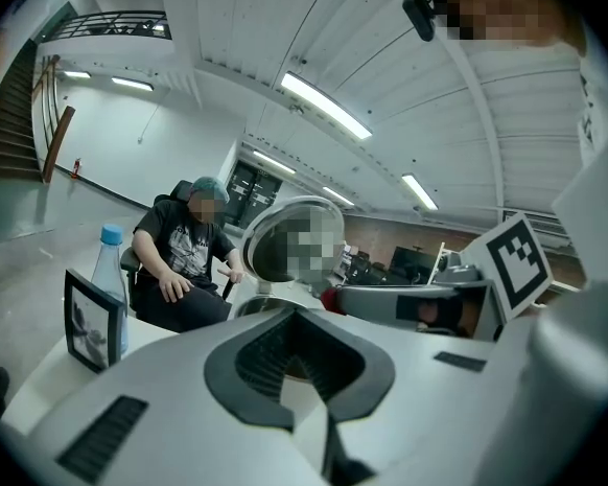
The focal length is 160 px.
Which is the closer of the two, point (246, 89) or point (406, 275)? Tell me briefly.
Answer: The closer one is point (246, 89).
what is distance between point (199, 106) and point (333, 109)
Measure in m. A rough figure will do. Tell me briefly.
Answer: Looks like 2.9m.
please estimate depth for point (333, 109)
Measure in m. A rough figure will do. Tell me briefly.
Answer: 1.4m from the camera.
Any idea how far point (377, 97) is from point (406, 275), in m? A rough figure will do. Tell me briefly.
Answer: Approximately 3.6m.
